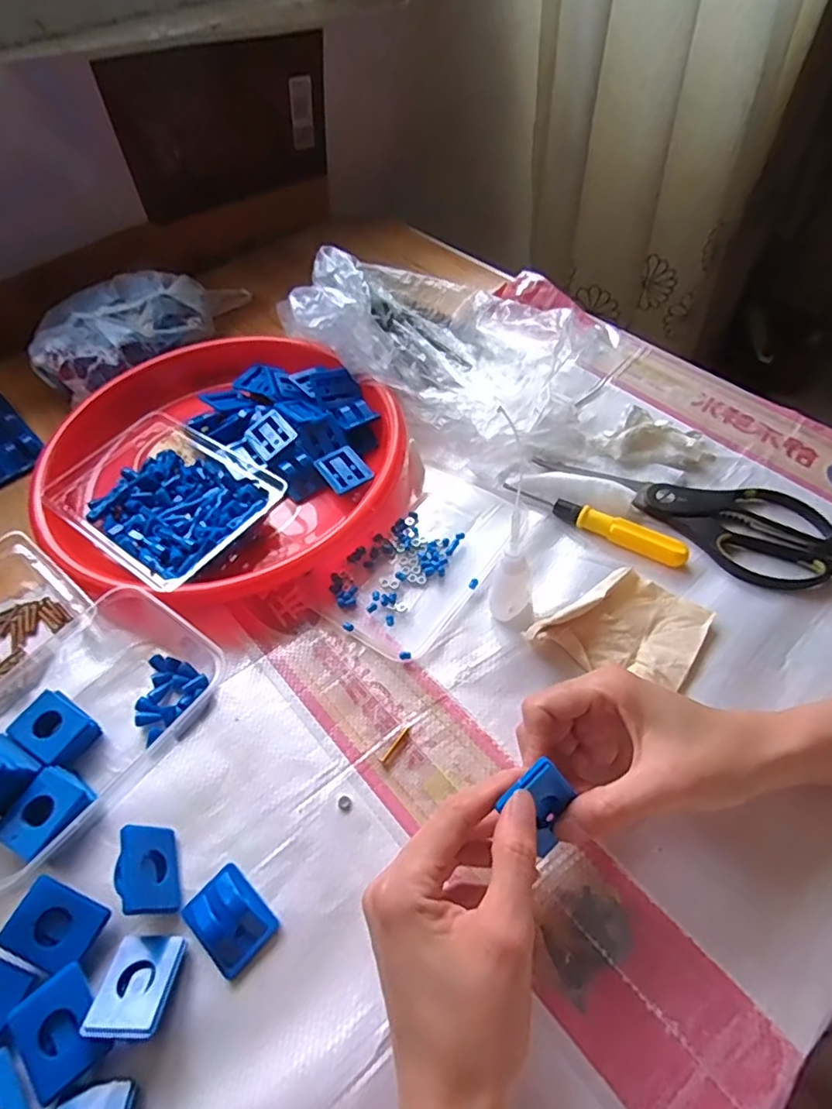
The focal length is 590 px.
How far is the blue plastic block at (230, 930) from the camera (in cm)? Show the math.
Edges: (202, 888), (257, 957)
True span parallel to the image plane ≈ 4.6 cm
Span in the image = √((257 − 202)² + (957 − 888)²) = 88 px
Distance from the camera = focal length × true span / span in the image = 590 × 4.6 / 88 = 30.8 cm
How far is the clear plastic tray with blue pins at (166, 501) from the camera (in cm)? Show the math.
Edges: (44, 501), (286, 484)
True span parallel to the image plane ≈ 19.4 cm
Span in the image = √((286 − 44)² + (501 − 484)²) = 243 px
Distance from the camera = focal length × true span / span in the image = 590 × 19.4 / 243 = 47.1 cm
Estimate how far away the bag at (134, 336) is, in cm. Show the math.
Edges: (48, 385), (246, 290)
True span parallel to the image plane ≈ 22.6 cm
Span in the image = √((246 − 48)² + (385 − 290)²) = 220 px
Distance from the camera = focal length × true span / span in the image = 590 × 22.6 / 220 = 60.6 cm
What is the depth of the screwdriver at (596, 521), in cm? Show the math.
Edges: (504, 484), (688, 560)
True span parallel to the image plane ≈ 15.1 cm
Span in the image = √((688 − 504)² + (560 − 484)²) = 199 px
Distance from the camera = focal length × true span / span in the image = 590 × 15.1 / 199 = 44.8 cm
